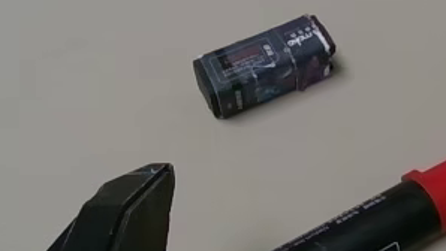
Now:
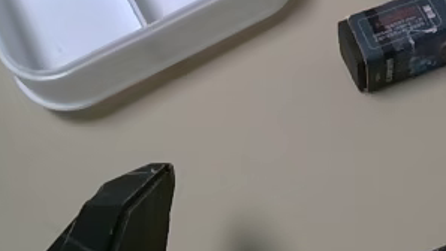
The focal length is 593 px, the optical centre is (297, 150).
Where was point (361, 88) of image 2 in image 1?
[217, 115]
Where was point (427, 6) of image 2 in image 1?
[266, 45]
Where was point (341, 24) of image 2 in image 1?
[195, 62]
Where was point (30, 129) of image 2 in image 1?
out of view
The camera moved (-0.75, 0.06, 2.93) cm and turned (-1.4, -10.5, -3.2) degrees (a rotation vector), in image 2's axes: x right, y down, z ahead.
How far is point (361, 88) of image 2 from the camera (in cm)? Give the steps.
In image 1: (217, 115)
Lens distortion: small
With the camera's turn undone = (217, 115) rotated by (1.4, 10.5, 3.2) degrees = (329, 99)
Parallax in x = 329 - 361 = -32 px
Pixels from centre = 329 - 297 = 32 px
Depth = (focal length * move right - pixels from centre * move ahead) / parallax = (593 * (-0.75) - 32 * 2.93) / (-32) = (-444.75 - 93.76) / (-32) = -538.51 / (-32) = 16.8 cm
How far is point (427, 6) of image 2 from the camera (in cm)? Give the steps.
In image 1: (266, 45)
Lens distortion: small
With the camera's turn undone = (266, 45) rotated by (1.4, 10.5, 3.2) degrees = (382, 31)
Parallax in x = 382 - 427 = -45 px
Pixels from centre = 382 - 297 = 85 px
Depth = (focal length * move right - pixels from centre * move ahead) / parallax = (593 * (-0.75) - 85 * 2.93) / (-45) = (-444.75 - 249.05) / (-45) = -693.8 / (-45) = 15.4 cm
